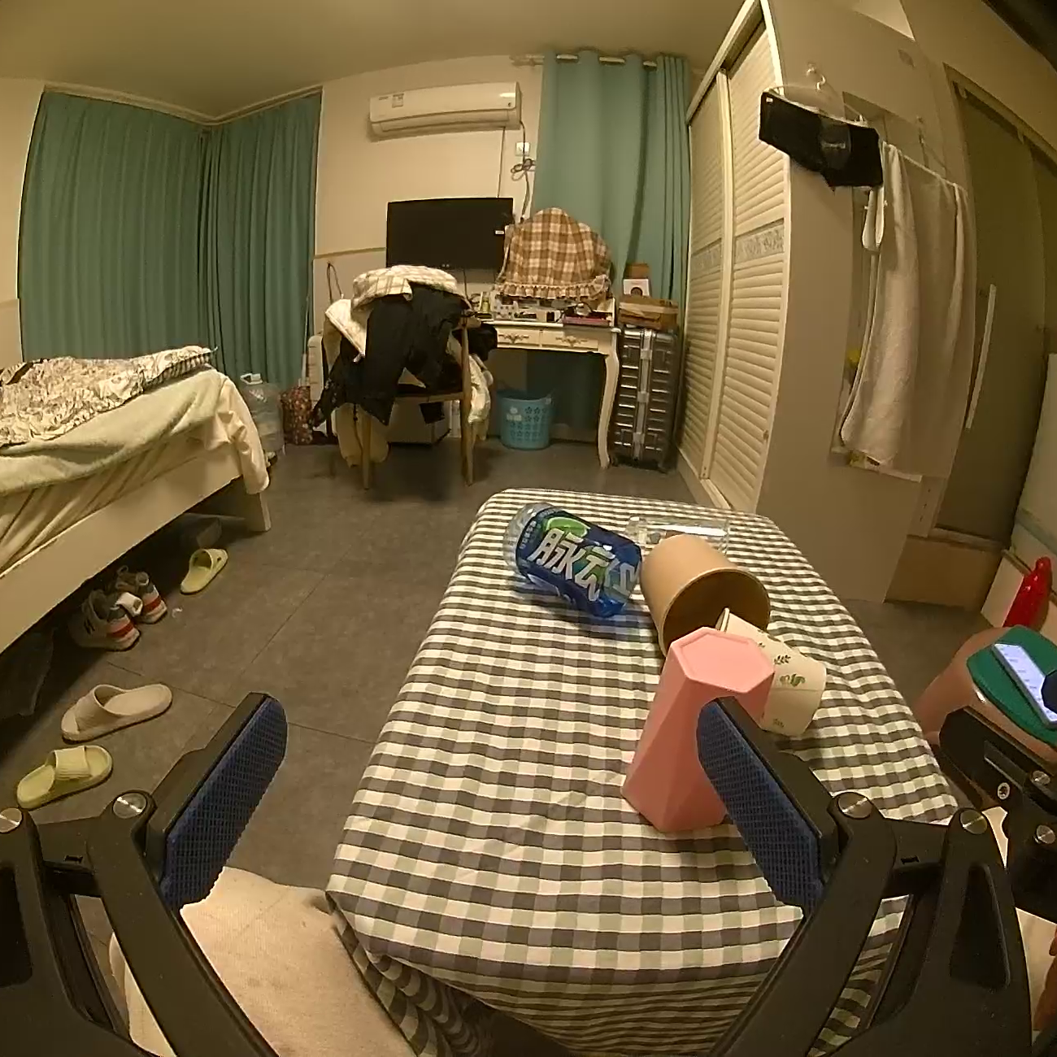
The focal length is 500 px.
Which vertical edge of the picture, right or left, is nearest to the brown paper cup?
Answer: Right
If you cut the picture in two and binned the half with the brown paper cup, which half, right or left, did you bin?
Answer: Right
